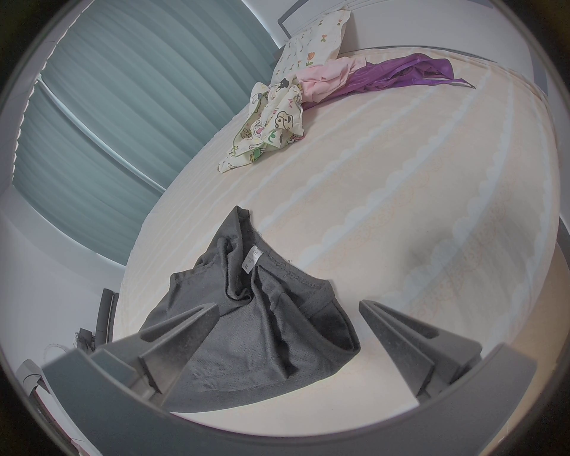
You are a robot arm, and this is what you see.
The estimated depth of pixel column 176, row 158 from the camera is 48.7 inches.
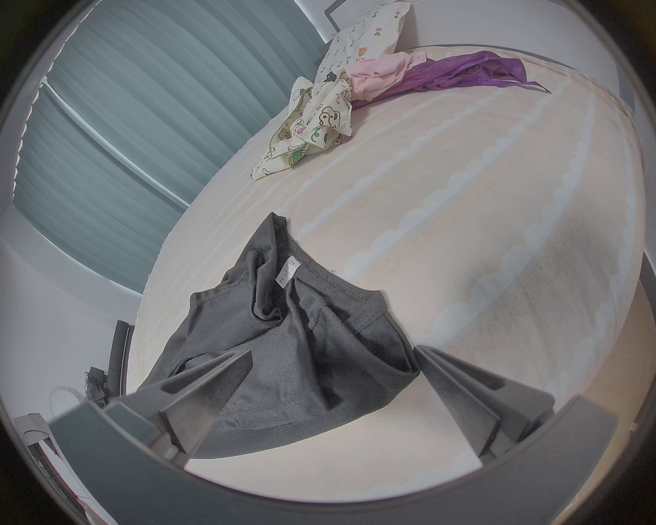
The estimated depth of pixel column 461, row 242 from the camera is 4.1 inches.
